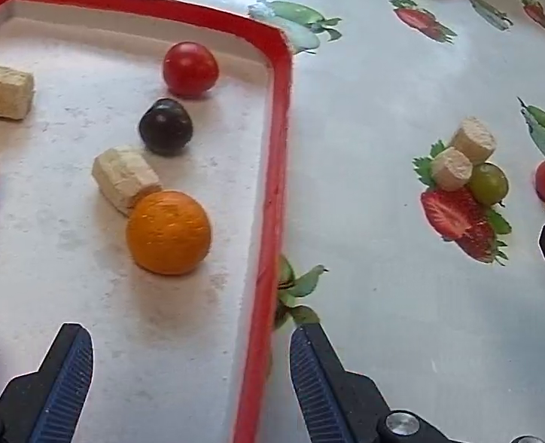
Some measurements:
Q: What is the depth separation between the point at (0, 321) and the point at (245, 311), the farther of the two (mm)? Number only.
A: 37
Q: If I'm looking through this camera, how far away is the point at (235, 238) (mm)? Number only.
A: 215
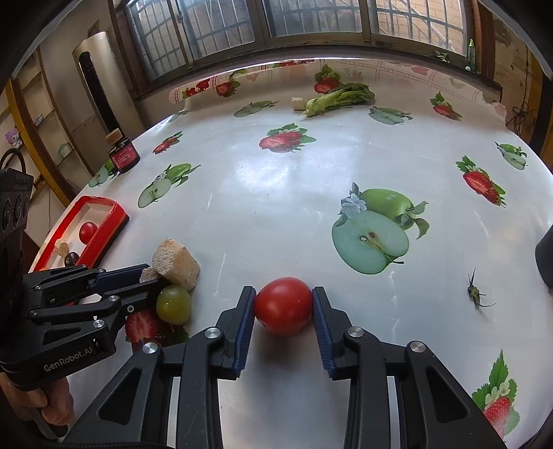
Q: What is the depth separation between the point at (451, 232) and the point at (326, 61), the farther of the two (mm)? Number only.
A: 191
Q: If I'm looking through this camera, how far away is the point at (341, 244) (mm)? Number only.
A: 150
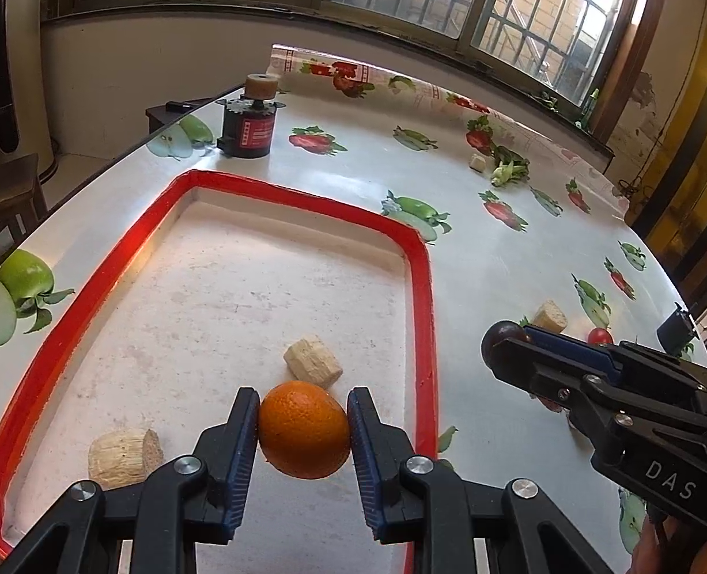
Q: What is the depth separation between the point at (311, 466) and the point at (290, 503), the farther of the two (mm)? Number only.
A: 44
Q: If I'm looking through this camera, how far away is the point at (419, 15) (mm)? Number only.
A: 1159
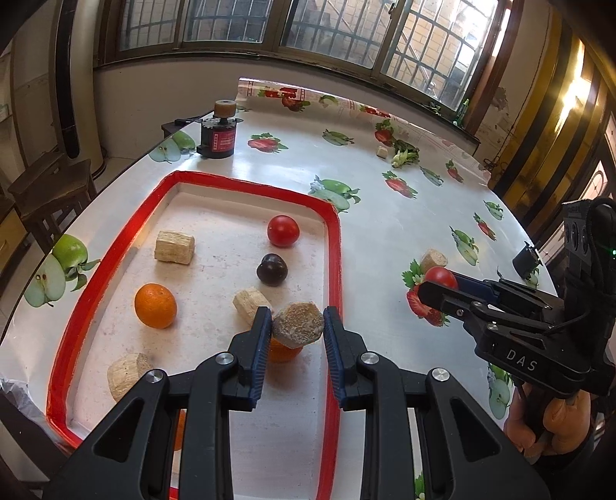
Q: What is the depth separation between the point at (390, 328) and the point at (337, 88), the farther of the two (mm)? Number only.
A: 849
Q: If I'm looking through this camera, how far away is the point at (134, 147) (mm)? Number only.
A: 1422
